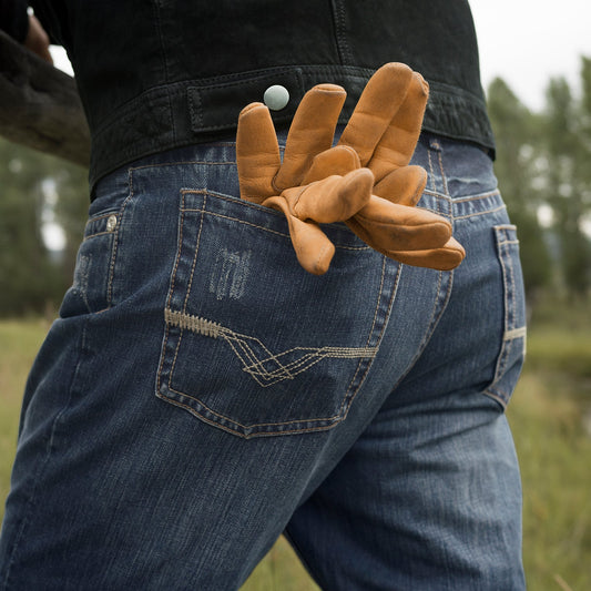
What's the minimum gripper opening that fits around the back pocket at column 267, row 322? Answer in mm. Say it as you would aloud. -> One hundred seventy-two millimetres
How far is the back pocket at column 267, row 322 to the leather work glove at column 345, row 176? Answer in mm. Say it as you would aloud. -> One hundred twenty millimetres
